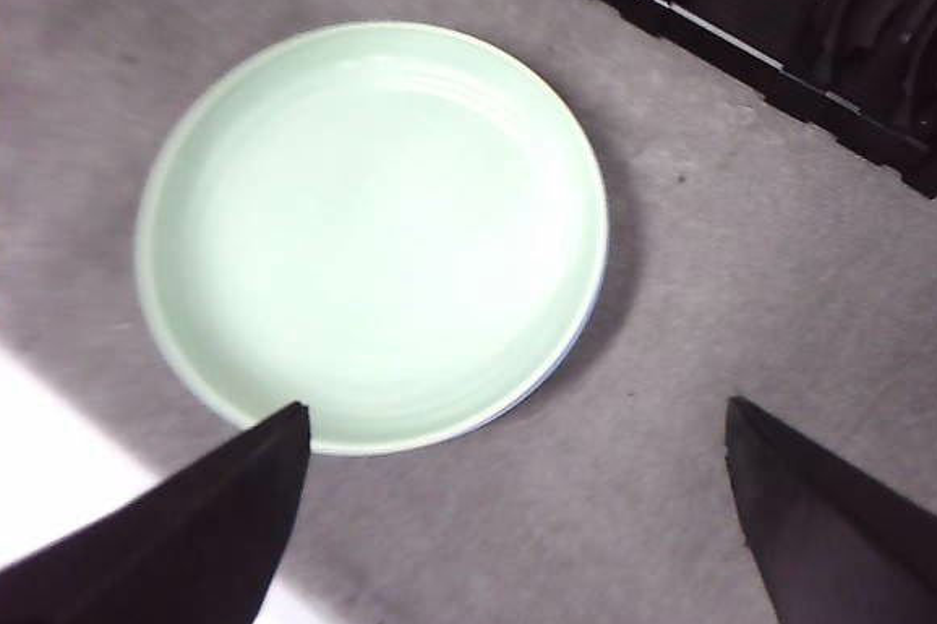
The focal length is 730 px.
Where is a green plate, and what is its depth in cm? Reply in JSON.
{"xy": [372, 227], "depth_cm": 35.3}
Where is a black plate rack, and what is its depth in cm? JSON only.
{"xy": [877, 28], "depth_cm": 34.9}
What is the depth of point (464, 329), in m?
0.33
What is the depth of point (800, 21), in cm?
31.1
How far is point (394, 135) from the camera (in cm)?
36.5
